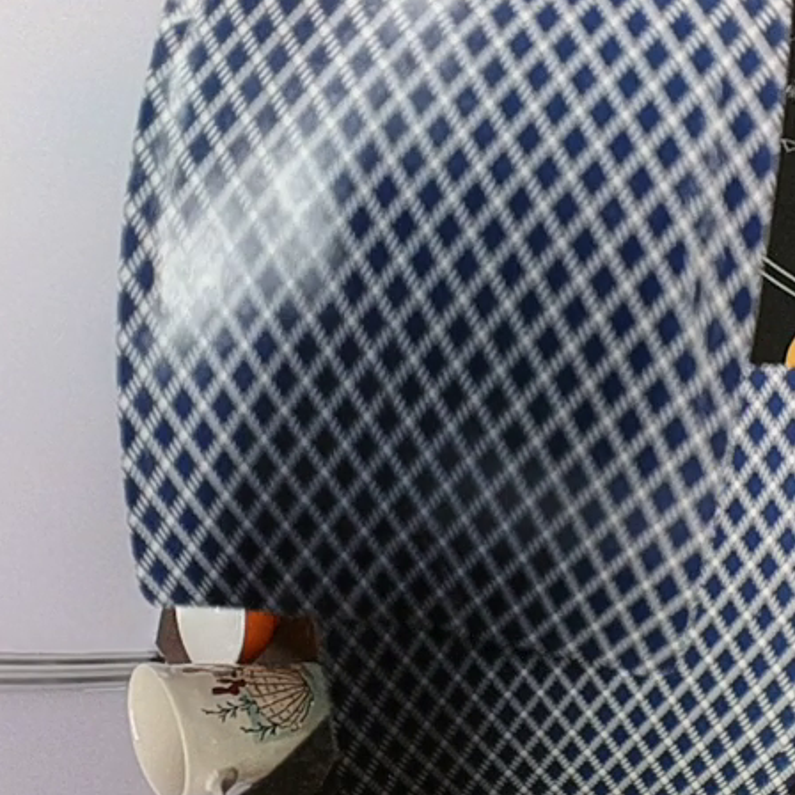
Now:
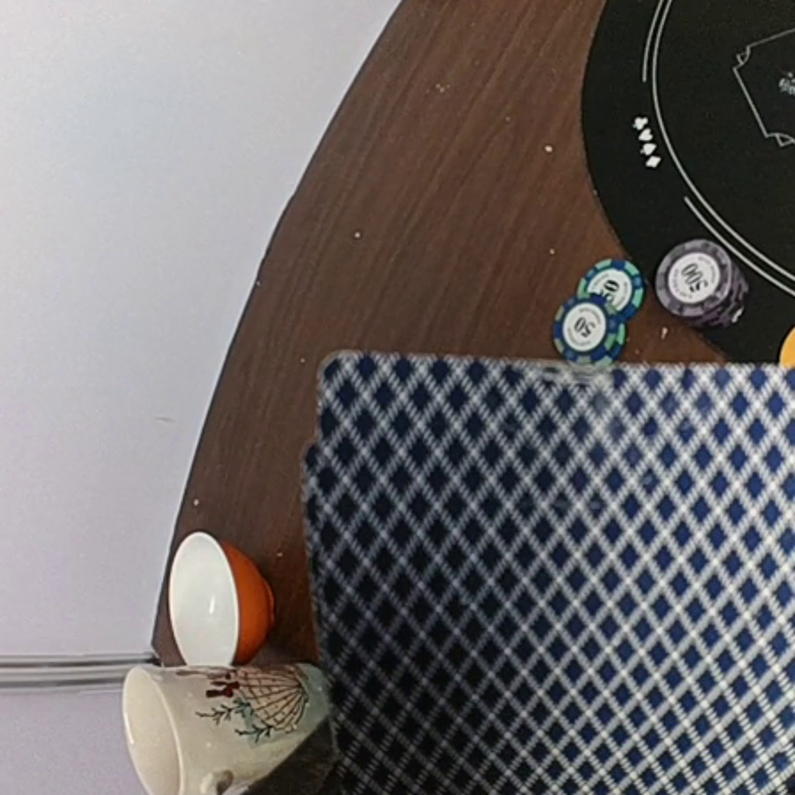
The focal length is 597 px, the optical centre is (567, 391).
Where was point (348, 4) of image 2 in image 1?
hidden
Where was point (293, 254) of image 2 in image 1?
hidden
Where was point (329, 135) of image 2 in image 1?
hidden
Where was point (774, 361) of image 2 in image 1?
[778, 362]
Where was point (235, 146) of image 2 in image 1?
hidden
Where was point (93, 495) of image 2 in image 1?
[99, 494]
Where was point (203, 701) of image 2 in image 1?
[209, 699]
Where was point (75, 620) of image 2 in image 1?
[80, 617]
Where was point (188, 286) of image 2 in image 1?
hidden
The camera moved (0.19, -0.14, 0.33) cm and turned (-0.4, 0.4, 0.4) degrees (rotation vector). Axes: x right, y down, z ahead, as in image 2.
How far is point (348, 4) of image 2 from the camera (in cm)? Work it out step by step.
In image 1: hidden, so can't triangulate
Estimated depth ≈ 49.3 cm
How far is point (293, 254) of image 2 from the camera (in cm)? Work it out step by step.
In image 1: hidden, so can't triangulate
Estimated depth ≈ 50.0 cm
